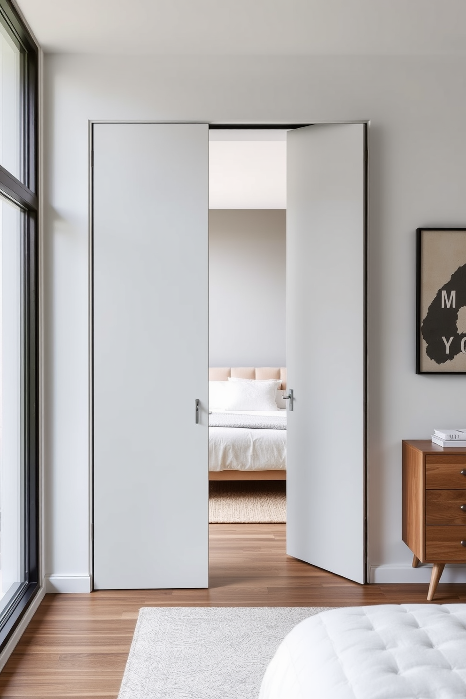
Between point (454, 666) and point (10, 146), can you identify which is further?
point (10, 146)

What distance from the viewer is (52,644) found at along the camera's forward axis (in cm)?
214

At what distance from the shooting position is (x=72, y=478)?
2625 millimetres

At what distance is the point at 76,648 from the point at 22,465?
2.79 feet

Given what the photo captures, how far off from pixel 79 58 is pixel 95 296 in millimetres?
1228

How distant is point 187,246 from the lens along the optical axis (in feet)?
8.62

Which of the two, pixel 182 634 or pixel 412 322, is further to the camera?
pixel 412 322

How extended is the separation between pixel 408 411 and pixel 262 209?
3648 millimetres

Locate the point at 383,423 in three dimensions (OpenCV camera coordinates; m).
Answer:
(0.81, 0.40, 2.71)

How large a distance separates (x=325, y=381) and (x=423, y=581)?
1.19m

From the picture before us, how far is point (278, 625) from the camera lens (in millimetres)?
2246

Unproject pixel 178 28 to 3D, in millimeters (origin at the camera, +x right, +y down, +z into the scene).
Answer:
(-259, -1522, 2393)

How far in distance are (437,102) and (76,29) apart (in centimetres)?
186

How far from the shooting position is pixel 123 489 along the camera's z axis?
8.62ft

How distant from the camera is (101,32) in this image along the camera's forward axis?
2.42 meters

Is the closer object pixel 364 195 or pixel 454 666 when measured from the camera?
pixel 454 666

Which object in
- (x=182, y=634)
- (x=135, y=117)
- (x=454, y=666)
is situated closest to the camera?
(x=454, y=666)

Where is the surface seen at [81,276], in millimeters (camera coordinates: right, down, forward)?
(-784, -377, 2621)

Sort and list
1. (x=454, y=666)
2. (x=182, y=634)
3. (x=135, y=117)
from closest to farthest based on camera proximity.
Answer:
(x=454, y=666)
(x=182, y=634)
(x=135, y=117)

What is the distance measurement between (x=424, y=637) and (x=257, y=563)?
1755 mm

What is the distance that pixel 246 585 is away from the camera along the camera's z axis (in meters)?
2.65

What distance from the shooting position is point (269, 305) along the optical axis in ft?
19.0

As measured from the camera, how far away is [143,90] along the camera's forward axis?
2.61 meters
